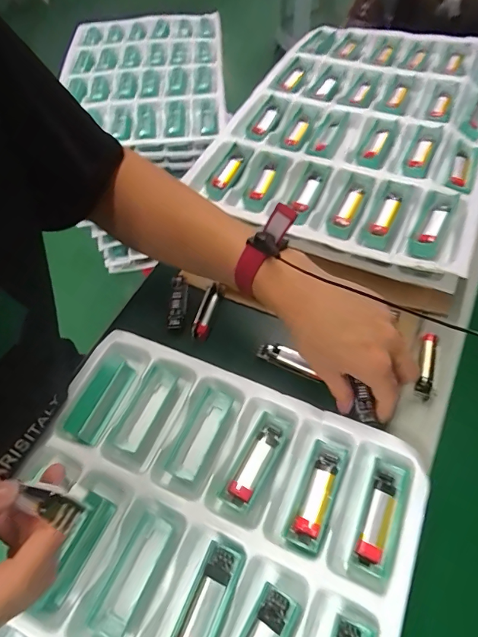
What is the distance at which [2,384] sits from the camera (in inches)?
11.70

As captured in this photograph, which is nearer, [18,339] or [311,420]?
[18,339]

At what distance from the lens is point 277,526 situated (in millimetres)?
313

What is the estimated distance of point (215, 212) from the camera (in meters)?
0.354

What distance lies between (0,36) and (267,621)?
1.418ft

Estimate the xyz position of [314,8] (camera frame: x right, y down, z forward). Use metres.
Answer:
(0.366, -1.500, 1.987)

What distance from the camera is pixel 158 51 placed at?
0.805 metres

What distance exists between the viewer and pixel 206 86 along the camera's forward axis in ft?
2.465

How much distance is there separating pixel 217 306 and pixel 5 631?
325 millimetres

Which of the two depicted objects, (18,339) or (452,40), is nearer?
(18,339)

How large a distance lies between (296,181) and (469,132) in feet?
0.762

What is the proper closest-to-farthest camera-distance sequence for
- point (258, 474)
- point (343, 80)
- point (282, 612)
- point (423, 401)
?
1. point (282, 612)
2. point (258, 474)
3. point (423, 401)
4. point (343, 80)

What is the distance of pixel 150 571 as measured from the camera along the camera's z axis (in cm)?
32.0

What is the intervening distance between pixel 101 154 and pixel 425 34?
566 millimetres

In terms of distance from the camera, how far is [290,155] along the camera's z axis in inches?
19.26

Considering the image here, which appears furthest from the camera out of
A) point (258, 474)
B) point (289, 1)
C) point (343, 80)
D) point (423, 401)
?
point (289, 1)

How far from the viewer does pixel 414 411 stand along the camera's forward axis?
37.1 centimetres

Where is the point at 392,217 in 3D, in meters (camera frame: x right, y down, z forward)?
(0.171, -0.113, 0.458)

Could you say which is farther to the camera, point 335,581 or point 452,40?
point 452,40

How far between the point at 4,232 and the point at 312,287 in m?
0.226

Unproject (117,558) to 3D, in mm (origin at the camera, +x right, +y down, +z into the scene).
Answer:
(-96, 191, 326)

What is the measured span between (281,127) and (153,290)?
26.8 cm

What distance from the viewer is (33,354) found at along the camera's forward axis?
12.31 inches
